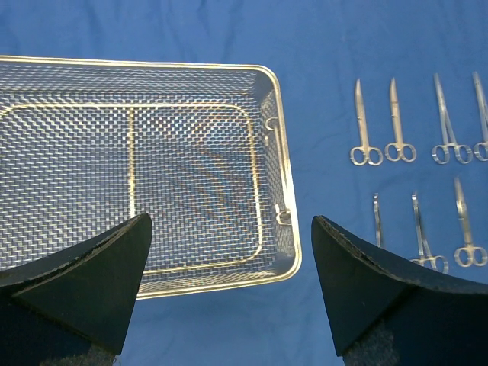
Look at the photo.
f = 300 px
Operator: Depth reading at the tray seen at [109, 141]?
Robot: About 36.7 centimeters
Operator: For alignment with the tray seen at [109, 141], would you move the gripper left or right?
Robot: Left
Operator: Looking at the image, how far left or right of the fingertips is the blue cloth seen at [322, 45]?
Robot: Right by 12.4 centimeters
Operator: What advance is still needed to bring the fingertips level with the instrument seen at [364, 149]?
Robot: About 24.3 centimeters
Operator: The blue cloth seen at [322, 45]: how far in front of the fingers, along the direction the hand points?
Robot: About 38.1 centimeters
